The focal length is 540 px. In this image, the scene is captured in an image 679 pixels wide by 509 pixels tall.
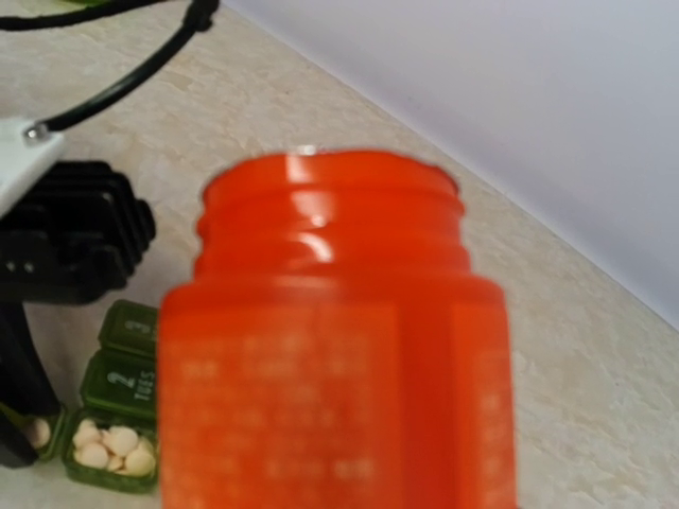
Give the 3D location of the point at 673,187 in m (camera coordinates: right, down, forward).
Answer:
(0.328, -0.065, 0.470)

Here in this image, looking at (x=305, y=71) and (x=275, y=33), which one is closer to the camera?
(x=305, y=71)

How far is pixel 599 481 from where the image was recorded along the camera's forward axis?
12.22 inches

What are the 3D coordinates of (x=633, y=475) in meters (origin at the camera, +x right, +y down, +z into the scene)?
(0.203, 0.150, 0.324)

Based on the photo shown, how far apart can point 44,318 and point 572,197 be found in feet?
1.62

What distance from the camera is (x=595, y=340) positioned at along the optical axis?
41.8 cm

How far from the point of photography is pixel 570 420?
1.120 ft

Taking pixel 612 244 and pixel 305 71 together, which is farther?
pixel 305 71

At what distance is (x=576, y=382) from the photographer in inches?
14.67

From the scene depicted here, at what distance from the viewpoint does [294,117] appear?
498mm

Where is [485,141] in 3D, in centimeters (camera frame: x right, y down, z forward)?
(16.3, -12.2, 56.7)

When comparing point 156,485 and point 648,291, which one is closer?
point 156,485

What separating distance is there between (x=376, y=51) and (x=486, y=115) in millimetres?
149

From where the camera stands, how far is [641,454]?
1.121ft

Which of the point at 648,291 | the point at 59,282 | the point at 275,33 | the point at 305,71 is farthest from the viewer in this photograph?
the point at 275,33

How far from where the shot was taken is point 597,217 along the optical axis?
526 millimetres

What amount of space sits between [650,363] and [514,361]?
0.16 metres

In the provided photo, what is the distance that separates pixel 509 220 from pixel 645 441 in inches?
9.39

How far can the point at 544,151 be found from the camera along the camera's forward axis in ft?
1.75

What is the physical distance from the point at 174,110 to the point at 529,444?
36.9 cm

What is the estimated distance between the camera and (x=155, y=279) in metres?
0.30

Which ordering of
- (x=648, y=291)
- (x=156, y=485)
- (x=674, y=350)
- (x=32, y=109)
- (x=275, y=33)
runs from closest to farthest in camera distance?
(x=156, y=485), (x=32, y=109), (x=674, y=350), (x=648, y=291), (x=275, y=33)

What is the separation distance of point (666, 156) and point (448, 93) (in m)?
0.23
